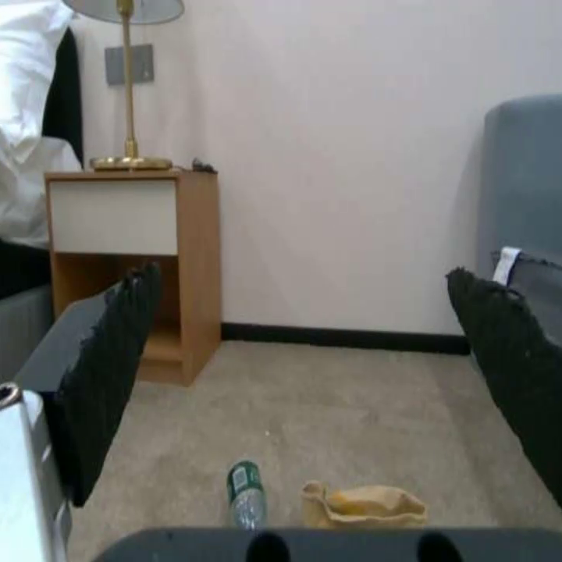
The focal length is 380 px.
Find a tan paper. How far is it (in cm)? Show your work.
Pixel: (370, 506)
Opposite edges: (302, 504), (425, 506)
Apparent span = √((425 − 302)² + (506 − 504)²) = 123 px
Physical span ≈ 18.6 cm
Depth = focal length × physical span ÷ apparent span = 380 × 18.6 ÷ 123 = 57.5 cm
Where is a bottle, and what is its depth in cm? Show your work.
Pixel: (247, 500)
Opposite edges: (228, 497), (264, 492)
Apparent span = √((264 − 228)² + (497 − 492)²) = 36 px
Physical span ≈ 5.8 cm
Depth = focal length × physical span ÷ apparent span = 380 × 5.8 ÷ 36 = 61.2 cm
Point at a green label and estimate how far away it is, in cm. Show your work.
Pixel: (242, 478)
Opposite edges: (227, 484), (260, 477)
Apparent span = √((260 − 227)² + (484 − 477)²) = 34 px
Physical span ≈ 5.7 cm
Depth = focal length × physical span ÷ apparent span = 380 × 5.7 ÷ 34 = 63.7 cm
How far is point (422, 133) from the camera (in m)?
1.170
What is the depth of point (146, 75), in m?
1.297
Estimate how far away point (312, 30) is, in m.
1.189
